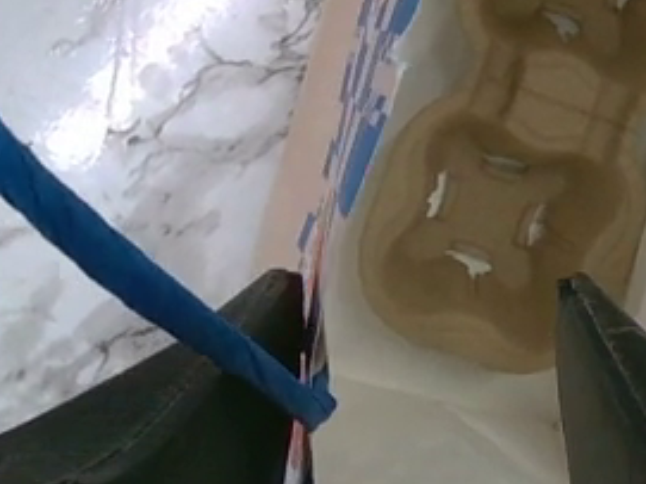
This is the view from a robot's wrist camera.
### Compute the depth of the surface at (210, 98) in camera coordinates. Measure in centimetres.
Roughly 39.2 cm.

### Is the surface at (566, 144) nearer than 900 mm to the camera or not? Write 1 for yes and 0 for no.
1

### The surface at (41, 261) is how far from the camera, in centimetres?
It's about 41.1 cm away.

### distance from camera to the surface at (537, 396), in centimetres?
Roughly 42.4 cm.

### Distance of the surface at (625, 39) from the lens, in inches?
The camera is 14.2 in from the surface at (625, 39).

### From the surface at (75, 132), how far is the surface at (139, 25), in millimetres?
Around 51 mm.

